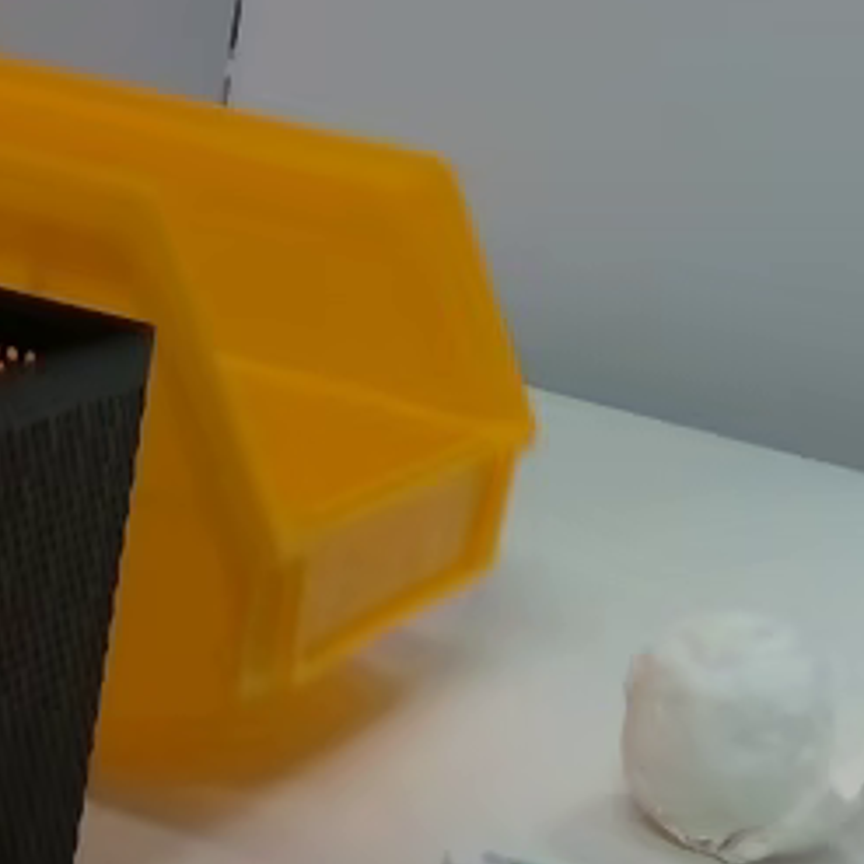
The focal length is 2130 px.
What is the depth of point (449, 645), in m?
0.528
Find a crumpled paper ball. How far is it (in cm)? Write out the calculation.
Location: (750, 739)
Edge pixels: (752, 863), (806, 638)
Size in pixels = sqrt((806 - 752)**2 + (863 - 638)**2) = 231 px
Real size ~ 4.7 cm
Depth = focal length * real size / size in pixels = 2130 * 4.7 / 231 = 43.3 cm
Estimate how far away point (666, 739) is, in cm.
42.4
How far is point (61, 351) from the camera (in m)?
0.299
